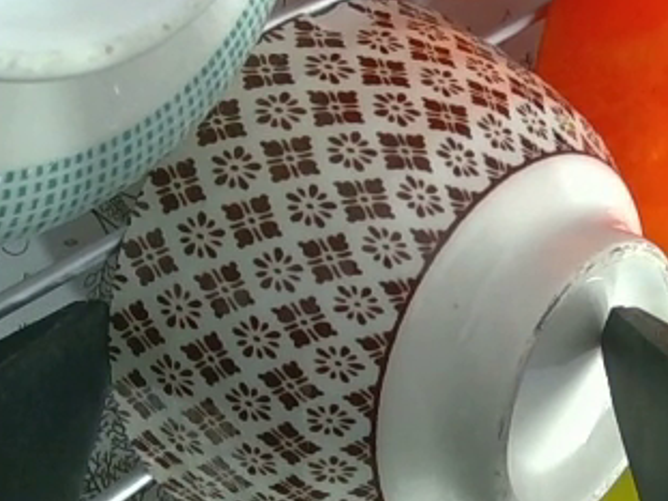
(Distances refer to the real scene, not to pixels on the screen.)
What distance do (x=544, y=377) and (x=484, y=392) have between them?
14 mm

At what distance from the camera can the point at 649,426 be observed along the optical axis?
127 millimetres

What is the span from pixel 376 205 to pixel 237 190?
0.071ft

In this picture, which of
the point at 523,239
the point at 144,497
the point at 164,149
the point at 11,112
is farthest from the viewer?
the point at 144,497

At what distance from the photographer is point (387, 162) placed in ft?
0.420

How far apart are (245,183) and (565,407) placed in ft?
0.208

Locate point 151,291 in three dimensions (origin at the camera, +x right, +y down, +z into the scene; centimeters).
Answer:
(-2.9, 0.6, 13.3)

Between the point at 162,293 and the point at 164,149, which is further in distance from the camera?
the point at 162,293

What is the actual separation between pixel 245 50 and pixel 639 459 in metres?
0.087

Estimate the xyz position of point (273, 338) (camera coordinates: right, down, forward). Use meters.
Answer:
(-0.009, 0.013, 0.126)

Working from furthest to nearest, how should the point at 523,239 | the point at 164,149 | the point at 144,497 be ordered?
the point at 144,497, the point at 523,239, the point at 164,149

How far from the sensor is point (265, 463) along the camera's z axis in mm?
133

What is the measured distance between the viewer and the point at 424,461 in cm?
12.8

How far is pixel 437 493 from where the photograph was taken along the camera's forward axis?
132 mm

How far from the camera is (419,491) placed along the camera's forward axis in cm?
13.1

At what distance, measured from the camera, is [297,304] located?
4.94 inches

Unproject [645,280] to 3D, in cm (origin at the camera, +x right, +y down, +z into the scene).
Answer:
(5.4, 0.5, 14.4)

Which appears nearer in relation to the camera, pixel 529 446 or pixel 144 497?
pixel 529 446

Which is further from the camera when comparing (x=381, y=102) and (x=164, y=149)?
(x=381, y=102)

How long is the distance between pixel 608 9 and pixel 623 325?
0.084m

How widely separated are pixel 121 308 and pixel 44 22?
7.4 cm

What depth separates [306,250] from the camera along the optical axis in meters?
0.126

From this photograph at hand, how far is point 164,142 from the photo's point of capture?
0.344ft
